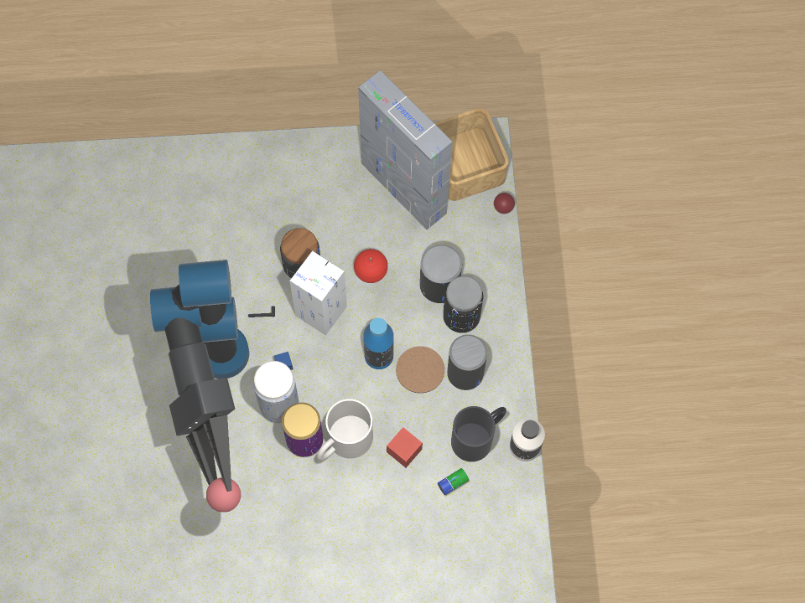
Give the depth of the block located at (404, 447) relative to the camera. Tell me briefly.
Maybe 9.1 feet.
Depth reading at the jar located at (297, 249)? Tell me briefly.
9.3 feet, roughly.
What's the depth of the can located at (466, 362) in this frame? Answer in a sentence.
It's about 9.0 feet away.
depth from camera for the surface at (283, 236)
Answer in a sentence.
It's 9.4 feet away.
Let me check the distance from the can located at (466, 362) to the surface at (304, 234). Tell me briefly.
Just about 1.2 feet.
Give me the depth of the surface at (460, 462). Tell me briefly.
About 9.2 feet.
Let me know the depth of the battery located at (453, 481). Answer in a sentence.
The depth is 9.1 feet.
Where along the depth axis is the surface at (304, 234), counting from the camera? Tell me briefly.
Approximately 9.4 feet.
